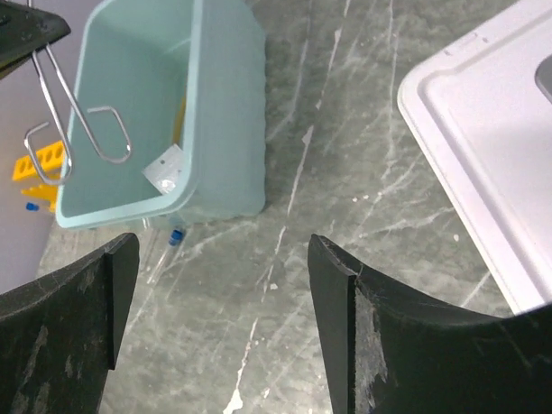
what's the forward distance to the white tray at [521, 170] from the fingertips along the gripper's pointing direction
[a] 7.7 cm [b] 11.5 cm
b
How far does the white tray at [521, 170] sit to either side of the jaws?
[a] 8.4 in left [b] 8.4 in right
b
